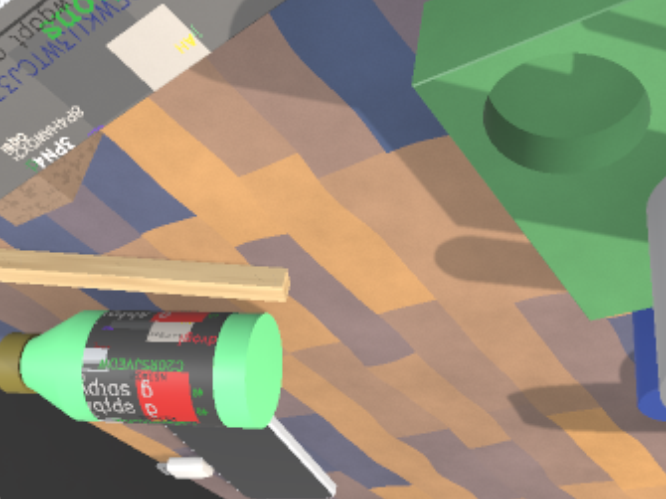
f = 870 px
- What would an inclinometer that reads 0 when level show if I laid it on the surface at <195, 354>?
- 74 degrees
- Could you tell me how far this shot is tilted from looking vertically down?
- 54 degrees
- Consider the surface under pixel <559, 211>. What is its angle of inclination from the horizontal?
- 0 degrees
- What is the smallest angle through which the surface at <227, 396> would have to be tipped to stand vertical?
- 56 degrees
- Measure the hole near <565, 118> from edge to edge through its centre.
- 47 mm
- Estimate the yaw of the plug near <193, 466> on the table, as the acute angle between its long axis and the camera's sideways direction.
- 22 degrees
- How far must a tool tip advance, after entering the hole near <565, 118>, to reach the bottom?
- 15 mm
